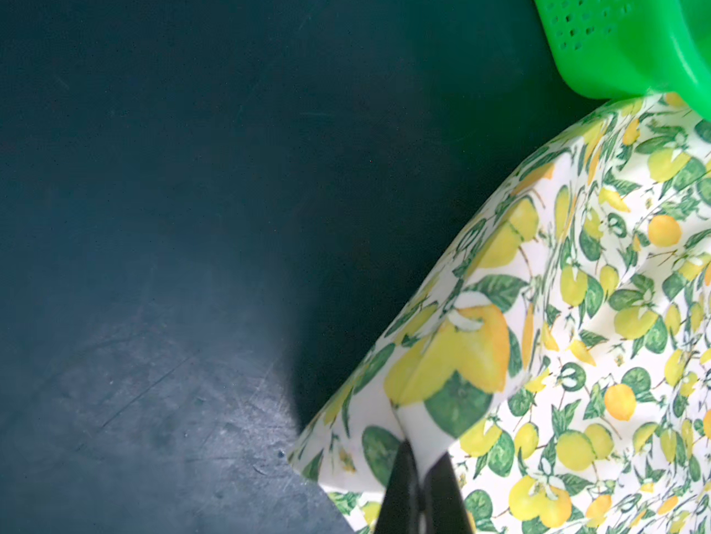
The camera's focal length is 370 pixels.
Prompt: In this picture, how far from the camera is the spot at [62, 237], in metres?
Response: 0.179 meters.

Prompt: Camera-to-spot at [691, 100] range, in metres?
Response: Maybe 0.138 meters.

Prompt: Which sits closer to the camera, the spot at [391, 293] or the spot at [402, 486], in this frame?
Response: Looks like the spot at [402, 486].

